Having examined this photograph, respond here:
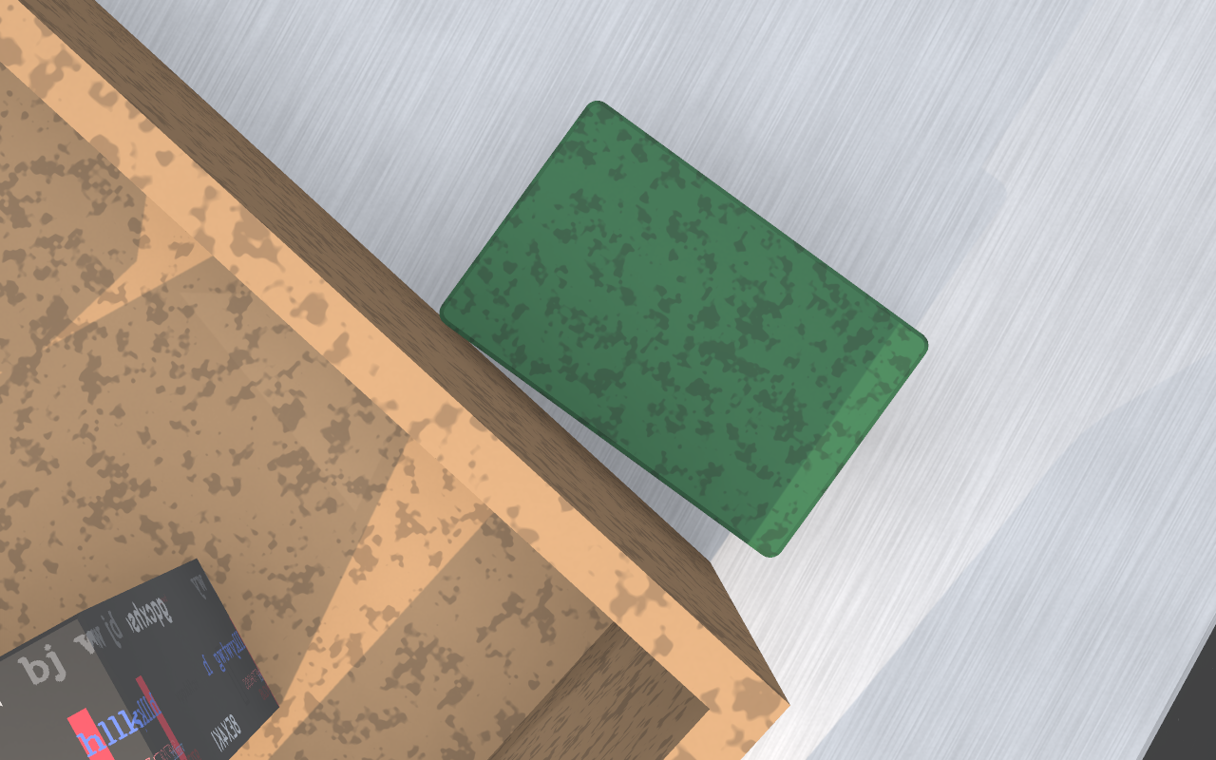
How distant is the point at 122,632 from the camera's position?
320 mm

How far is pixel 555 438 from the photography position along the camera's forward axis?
334mm

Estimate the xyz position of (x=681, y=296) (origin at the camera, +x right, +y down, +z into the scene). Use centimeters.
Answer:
(1.5, -1.7, 35.9)

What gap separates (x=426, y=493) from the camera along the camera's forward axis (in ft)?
1.293

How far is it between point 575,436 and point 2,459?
0.418 ft

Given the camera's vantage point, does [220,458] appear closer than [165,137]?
No

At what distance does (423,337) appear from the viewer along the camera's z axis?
283mm

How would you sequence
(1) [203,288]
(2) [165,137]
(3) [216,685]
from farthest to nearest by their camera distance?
1. (1) [203,288]
2. (3) [216,685]
3. (2) [165,137]

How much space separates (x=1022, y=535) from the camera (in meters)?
0.398

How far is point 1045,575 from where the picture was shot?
1.305 feet

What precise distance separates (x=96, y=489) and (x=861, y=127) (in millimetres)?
189

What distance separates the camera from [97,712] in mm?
305

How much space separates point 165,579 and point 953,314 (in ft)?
0.591

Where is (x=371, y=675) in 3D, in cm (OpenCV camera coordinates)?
(-5.3, 6.6, 39.4)

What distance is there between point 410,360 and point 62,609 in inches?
7.87

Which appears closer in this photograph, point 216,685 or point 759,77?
point 216,685

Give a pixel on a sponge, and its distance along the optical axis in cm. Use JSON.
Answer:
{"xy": [683, 329], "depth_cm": 35.9}

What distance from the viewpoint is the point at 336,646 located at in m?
0.394
